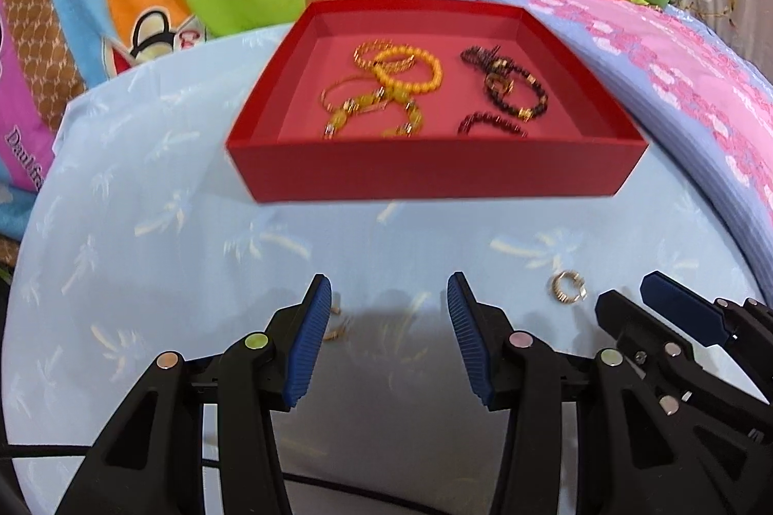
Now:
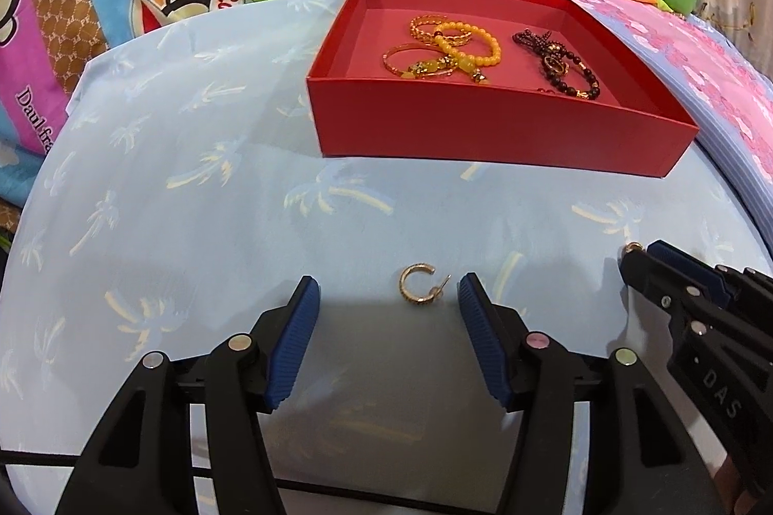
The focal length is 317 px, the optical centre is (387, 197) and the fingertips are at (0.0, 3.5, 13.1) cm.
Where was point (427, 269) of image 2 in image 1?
[334, 311]
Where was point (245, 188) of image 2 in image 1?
[194, 235]
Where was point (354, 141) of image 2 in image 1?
[283, 191]
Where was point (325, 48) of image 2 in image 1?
[249, 106]
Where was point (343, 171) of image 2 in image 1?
[272, 219]
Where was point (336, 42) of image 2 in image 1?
[265, 94]
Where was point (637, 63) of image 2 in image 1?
[586, 75]
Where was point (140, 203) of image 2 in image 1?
[115, 248]
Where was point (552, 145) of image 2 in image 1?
[477, 179]
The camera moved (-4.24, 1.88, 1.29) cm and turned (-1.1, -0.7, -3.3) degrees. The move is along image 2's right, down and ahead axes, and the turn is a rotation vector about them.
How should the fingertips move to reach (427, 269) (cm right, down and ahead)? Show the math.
In image 1: (334, 311)
Lens distortion: small
Without the rotation = (334, 311) rotated by (1.1, 0.7, 3.3) degrees = (332, 301)
Disparity in x = 332 − 427 = -95 px
Pixels from centre = 332 − 387 = -55 px
Depth = (focal length × move right − pixels from centre × move ahead) ÷ disparity = (317 × (-4.24) − (-55) × 1.29) ÷ (-95) = (-1344.08 − (-70.95)) ÷ (-95) = -1273.13 ÷ (-95) = 13.4 cm
Right of the camera = (x − centre x) × depth ÷ focal length = (427 − 387) × 13.4 ÷ 317 = 1.7 cm
Down from the camera = (y − centre y) × depth ÷ focal length = (269 − 197) × 13.4 ÷ 317 = 3.0 cm
Offset = (right, down, depth) − fingertips = (1.7, 3.0, 13.4) − (0.0, 3.5, 13.1) = (1.7, -0.5, 0.3) cm
Between the fingers? yes
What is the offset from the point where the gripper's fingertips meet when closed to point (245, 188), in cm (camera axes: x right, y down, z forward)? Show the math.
In image 1: (194, 235)
Lens distortion: too large to triangulate
Estimated depth ≈ 16.0 cm
Right of the camera ≈ -7.7 cm
Down from the camera ≈ -0.5 cm
Offset = (right, down, depth) − fingertips = (-7.7, -0.5, 16.0) − (0.0, 3.5, 13.1) = (-7.7, -4.0, 2.9) cm
Between the fingers? no
